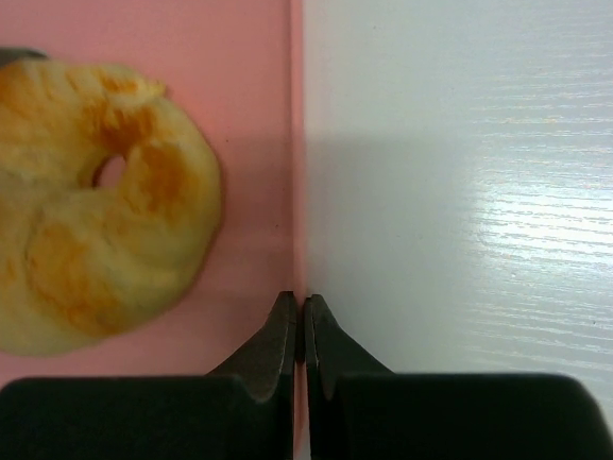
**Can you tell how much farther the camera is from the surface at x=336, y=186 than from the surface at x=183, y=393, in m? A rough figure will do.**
0.12

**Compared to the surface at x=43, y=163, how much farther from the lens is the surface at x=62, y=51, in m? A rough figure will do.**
0.02

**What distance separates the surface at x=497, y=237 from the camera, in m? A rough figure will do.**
0.13

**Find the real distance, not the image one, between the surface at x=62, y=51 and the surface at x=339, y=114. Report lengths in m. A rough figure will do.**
0.11

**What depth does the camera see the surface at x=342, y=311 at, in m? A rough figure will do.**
0.15

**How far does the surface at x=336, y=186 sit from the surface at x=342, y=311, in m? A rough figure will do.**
0.04

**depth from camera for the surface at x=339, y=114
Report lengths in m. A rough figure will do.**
0.15

